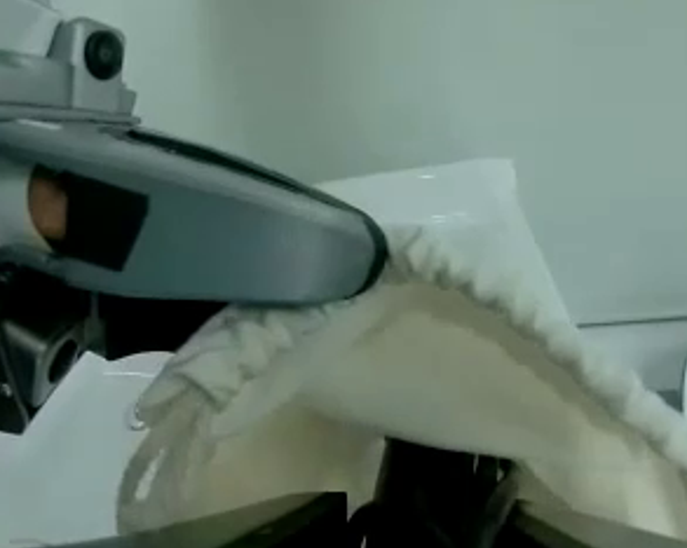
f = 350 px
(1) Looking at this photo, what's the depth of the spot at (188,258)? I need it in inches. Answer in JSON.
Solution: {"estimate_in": 3.4}
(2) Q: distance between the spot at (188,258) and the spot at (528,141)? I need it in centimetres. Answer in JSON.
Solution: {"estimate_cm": 51.8}
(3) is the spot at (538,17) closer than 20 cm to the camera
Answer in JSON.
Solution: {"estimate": false}
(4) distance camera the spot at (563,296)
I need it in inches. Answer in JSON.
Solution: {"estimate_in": 22.5}
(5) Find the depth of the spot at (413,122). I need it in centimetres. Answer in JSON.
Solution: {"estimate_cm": 49.5}
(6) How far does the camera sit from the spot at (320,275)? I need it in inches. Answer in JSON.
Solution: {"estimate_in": 3.8}
